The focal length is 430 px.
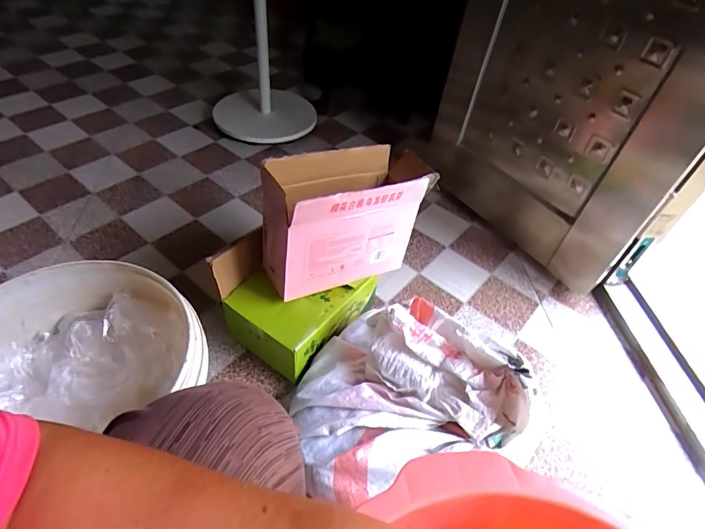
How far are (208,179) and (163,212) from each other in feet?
0.509

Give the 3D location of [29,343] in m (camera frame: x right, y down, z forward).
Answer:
(-0.431, 0.105, 0.570)

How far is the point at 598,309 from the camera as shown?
3.491 ft

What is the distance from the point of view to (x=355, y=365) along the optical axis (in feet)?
2.637

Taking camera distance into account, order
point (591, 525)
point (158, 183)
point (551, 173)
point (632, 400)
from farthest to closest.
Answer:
1. point (158, 183)
2. point (551, 173)
3. point (632, 400)
4. point (591, 525)

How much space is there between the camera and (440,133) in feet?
4.651

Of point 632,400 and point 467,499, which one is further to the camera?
point 632,400

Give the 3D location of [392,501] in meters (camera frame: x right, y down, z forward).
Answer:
(0.028, 0.165, 0.298)

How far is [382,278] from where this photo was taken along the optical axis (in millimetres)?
1055

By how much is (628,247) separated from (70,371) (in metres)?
1.098

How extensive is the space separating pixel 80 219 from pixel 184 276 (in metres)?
0.292

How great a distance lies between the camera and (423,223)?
1.221 metres

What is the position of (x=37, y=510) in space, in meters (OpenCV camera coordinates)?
(-0.157, 0.122, 0.213)

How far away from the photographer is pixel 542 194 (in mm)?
1054

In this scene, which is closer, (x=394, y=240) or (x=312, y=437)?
(x=312, y=437)

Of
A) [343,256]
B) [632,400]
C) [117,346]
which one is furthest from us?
[632,400]

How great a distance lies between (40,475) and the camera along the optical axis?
0.225 metres

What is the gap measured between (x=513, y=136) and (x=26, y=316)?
1058mm

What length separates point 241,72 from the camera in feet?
5.099

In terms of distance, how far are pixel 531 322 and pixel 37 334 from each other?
0.960m

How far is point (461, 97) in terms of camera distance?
1298mm

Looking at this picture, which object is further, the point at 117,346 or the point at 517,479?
the point at 117,346

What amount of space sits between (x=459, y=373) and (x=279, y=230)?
402 millimetres
